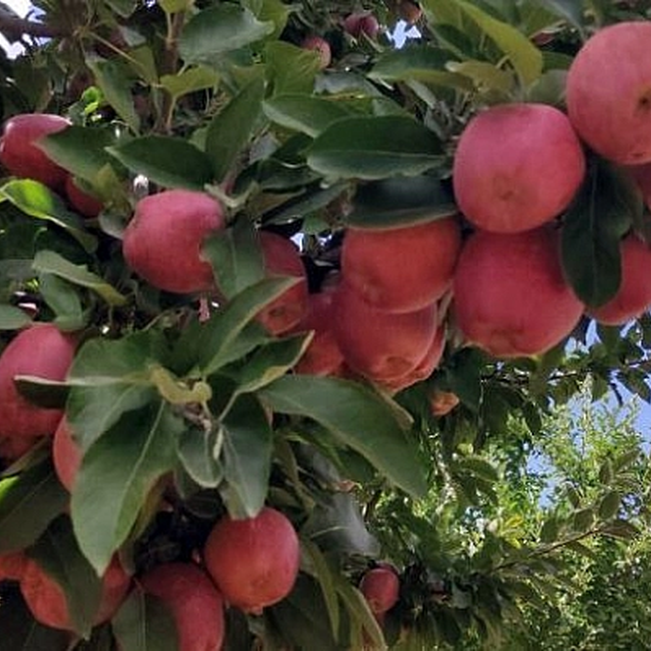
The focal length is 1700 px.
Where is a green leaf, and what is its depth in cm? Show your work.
Pixel: (353, 423)
Edge pixels: (281, 377), (425, 472)
Size in the image = sqrt((425 - 281)**2 + (472 - 377)**2) = 173 px
True size ~ 8.9 cm
Distance = focal length * true size / size in the image = 1700 * 8.9 / 173 = 87.5 cm
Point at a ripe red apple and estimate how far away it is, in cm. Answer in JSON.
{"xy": [637, 90], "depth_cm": 83.6}
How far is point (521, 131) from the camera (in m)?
0.878
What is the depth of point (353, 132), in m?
0.930
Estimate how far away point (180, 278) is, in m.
0.994
